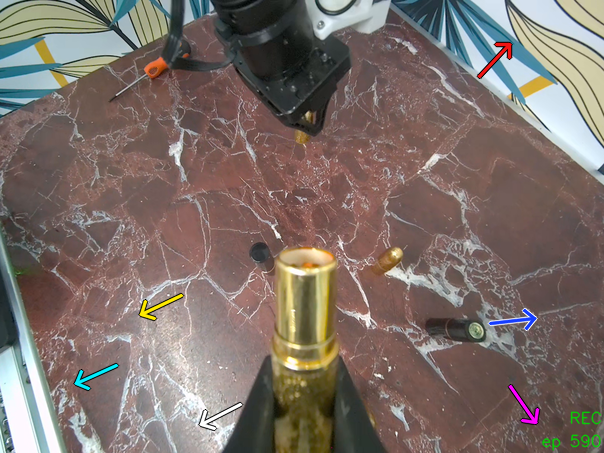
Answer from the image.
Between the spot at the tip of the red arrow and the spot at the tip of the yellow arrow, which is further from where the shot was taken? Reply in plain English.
Ranking the spot at the tip of the yellow arrow and the spot at the tip of the red arrow by depth, the farther comes out as the spot at the tip of the red arrow.
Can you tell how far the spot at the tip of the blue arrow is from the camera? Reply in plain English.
The spot at the tip of the blue arrow sits 30.1 cm from the camera.
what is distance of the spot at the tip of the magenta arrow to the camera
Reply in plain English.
The spot at the tip of the magenta arrow lies at roughly 26.9 cm from the camera.
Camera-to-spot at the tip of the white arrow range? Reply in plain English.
The z-distance from the camera to the spot at the tip of the white arrow is 27.4 cm.
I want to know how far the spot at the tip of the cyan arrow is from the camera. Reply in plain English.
In this image, the depth of the spot at the tip of the cyan arrow is roughly 28.8 cm.
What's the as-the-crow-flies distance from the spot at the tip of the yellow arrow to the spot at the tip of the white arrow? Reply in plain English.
Straight-line distance, the spot at the tip of the yellow arrow to the spot at the tip of the white arrow: 13.6 cm.
